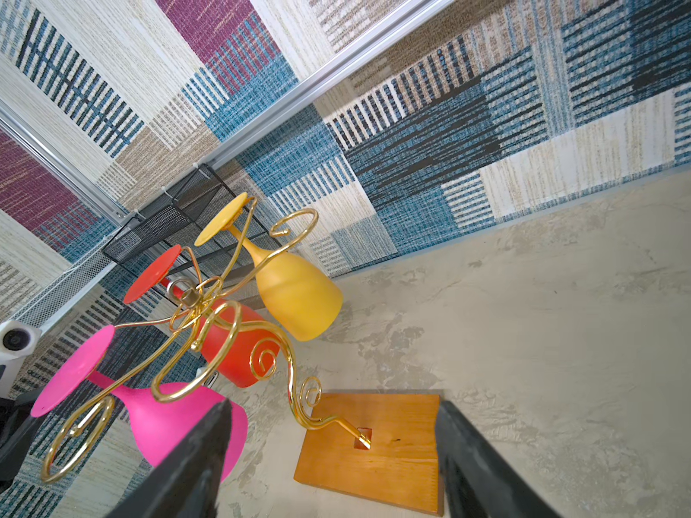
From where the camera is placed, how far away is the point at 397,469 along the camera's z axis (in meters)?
0.365

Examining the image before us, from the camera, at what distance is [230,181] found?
0.662m

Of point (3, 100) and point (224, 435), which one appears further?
point (3, 100)

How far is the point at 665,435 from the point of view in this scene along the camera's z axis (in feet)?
0.943

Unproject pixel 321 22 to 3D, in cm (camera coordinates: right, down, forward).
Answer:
(-3.7, -33.6, 43.6)

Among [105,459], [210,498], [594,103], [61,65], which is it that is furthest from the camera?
[105,459]

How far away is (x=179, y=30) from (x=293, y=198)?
338 millimetres

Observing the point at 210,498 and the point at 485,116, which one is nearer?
the point at 210,498

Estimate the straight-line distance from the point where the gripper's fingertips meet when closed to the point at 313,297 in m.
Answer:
0.249

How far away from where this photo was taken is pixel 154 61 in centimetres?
50.4

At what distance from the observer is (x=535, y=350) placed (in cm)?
39.3

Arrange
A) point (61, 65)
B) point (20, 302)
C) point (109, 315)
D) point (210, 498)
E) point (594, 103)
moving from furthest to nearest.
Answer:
1. point (109, 315)
2. point (20, 302)
3. point (61, 65)
4. point (594, 103)
5. point (210, 498)

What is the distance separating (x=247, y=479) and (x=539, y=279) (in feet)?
1.847

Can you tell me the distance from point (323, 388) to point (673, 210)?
57.9 cm

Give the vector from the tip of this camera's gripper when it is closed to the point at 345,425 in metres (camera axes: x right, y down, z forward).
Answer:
(0.004, 0.153, 0.286)

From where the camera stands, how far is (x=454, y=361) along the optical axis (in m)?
0.440

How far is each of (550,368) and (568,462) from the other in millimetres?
95

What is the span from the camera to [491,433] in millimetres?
357

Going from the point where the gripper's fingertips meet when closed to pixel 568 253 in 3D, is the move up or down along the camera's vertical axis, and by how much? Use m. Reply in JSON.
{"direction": "up", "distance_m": 0.058}

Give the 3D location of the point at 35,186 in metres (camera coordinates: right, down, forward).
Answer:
(-0.737, -0.162, 0.654)

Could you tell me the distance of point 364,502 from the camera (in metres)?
0.377

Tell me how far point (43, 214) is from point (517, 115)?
1.014 m

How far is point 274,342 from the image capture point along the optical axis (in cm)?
33.0

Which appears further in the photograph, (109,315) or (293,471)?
(109,315)

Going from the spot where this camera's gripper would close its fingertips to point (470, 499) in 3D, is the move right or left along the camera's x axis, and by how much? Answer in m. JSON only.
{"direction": "right", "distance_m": 0.037}

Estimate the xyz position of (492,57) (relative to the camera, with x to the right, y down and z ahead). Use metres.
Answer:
(0.216, -0.280, 0.438)

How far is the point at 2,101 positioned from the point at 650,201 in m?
1.253
